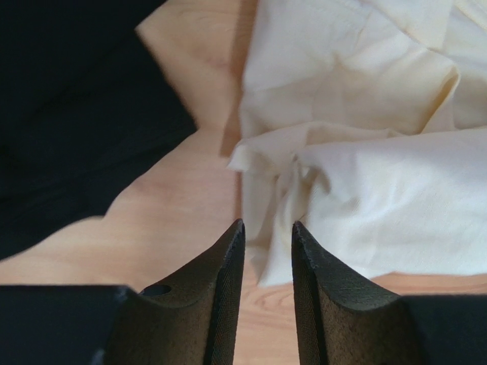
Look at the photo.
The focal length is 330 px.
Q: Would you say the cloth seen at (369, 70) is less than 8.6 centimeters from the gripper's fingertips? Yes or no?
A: No.
